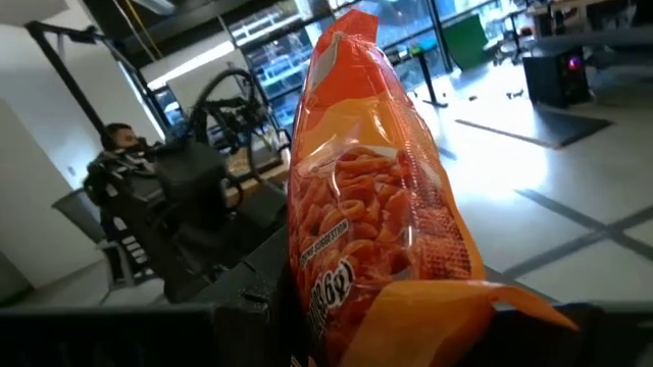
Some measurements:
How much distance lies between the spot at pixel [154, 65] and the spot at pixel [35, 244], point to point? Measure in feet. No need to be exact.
8
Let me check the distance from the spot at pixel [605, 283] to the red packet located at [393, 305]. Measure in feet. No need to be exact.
6
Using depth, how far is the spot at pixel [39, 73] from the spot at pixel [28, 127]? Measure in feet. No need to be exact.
2
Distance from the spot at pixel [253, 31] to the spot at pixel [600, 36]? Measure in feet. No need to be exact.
12
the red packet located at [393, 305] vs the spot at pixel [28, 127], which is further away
spot at pixel [28, 127]
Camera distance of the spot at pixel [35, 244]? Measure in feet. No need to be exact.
13
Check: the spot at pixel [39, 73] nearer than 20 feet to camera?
Yes
